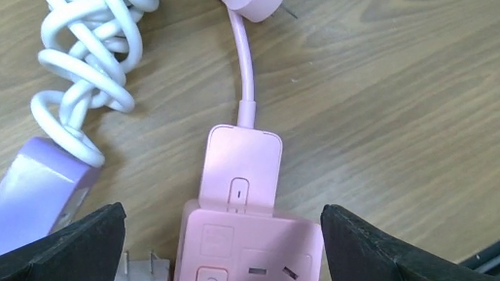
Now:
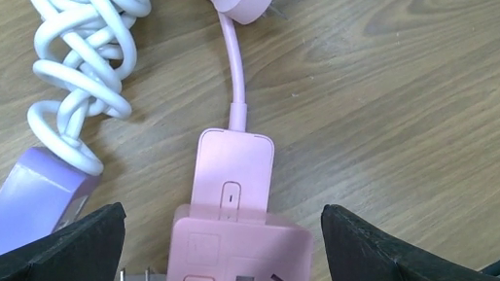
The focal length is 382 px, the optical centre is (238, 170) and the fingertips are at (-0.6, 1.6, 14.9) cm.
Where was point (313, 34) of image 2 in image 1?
[312, 20]
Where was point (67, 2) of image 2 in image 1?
out of view
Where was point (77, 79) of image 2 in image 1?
[82, 70]
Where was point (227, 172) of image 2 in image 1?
[235, 168]
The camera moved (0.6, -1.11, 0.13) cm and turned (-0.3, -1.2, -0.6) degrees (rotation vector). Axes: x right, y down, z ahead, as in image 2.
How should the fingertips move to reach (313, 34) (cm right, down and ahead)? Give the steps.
Same point in image 1: (312, 20)
Lens distortion: small
With the camera's turn undone = (312, 20) rotated by (0.3, 1.2, 0.6) degrees = (322, 18)
Disparity in y = 18 - 34 = -16 px
Pixels from centre = 18 - 170 = -152 px
Depth = (focal length · move down - pixels from centre · move ahead) / disparity = (382 · (-1.11) - (-152) · 0.13) / (-16) = (-424.02 - (-19.76)) / (-16) = -404.26 / (-16) = 25.3 cm
Right of the camera = (x - centre x) · depth / focal length = (313 - 238) · 25.3 / 382 = 5.0 cm
Down from the camera = (y - centre y) · depth / focal length = (34 - 170) · 25.3 / 382 = -9.0 cm
Offset = (right, down, depth) - fingertips = (5.0, -9.0, 25.3) - (-0.6, 1.6, 14.9) = (5.6, -10.6, 10.4) cm
Is that point where the fingertips would close? no
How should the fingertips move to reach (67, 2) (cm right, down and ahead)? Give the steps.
Same point in image 1: out of view, so can't triangulate
Estimated depth ≈ 18.8 cm
Right of the camera ≈ -8.5 cm
Down from the camera ≈ -8.4 cm
Offset = (right, down, depth) - fingertips = (-8.5, -8.4, 18.8) - (-0.6, 1.6, 14.9) = (-7.9, -10.0, 3.9) cm
Is that point where the fingertips would close? no
